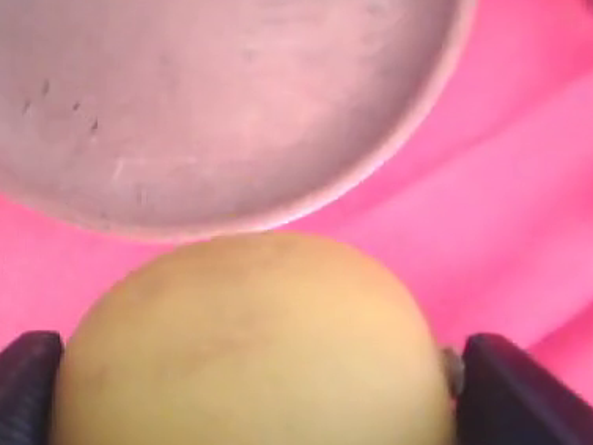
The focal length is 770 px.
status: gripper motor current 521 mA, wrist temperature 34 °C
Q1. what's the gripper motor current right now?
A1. 521 mA

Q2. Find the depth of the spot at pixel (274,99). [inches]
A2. In this image, the depth of the spot at pixel (274,99) is roughly 7.8 in.

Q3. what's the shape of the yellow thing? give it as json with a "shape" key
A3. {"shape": "rounded oval"}

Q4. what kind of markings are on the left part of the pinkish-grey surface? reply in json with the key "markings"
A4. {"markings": "a few small dark specks"}

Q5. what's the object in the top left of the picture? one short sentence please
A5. it's a plate or shallow dish.

